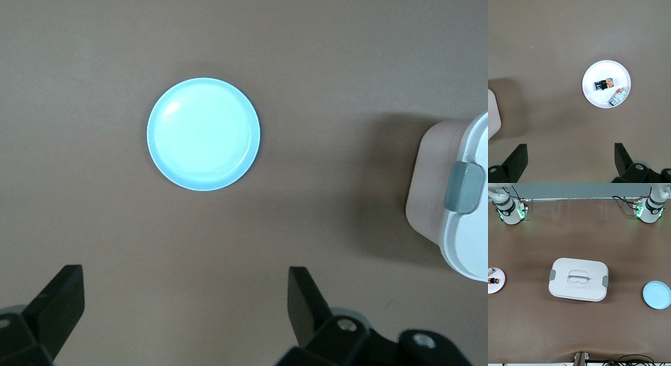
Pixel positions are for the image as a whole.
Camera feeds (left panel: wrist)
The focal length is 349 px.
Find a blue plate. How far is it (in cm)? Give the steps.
Pixel: (204, 134)
Opposite edges: (146, 134), (260, 134)
Size in the image = 260 - 146 = 114 px
Actual size ≈ 18.7 cm
Distance from the camera = focal length × actual size / size in the image = 349 × 18.7 / 114 = 57.2 cm
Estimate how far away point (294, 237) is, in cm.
60.7
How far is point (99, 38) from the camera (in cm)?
57.5
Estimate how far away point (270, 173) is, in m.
0.597
